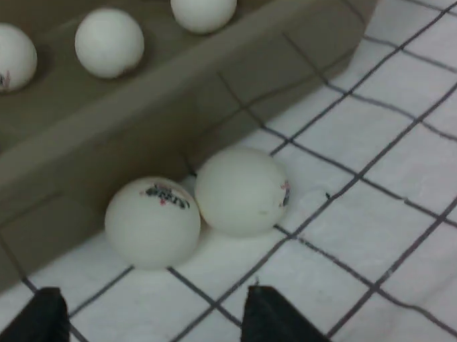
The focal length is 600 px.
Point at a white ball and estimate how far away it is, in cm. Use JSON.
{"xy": [152, 211], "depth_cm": 26.5}
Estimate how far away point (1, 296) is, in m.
0.287
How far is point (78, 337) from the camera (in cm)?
26.8
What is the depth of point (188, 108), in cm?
25.8
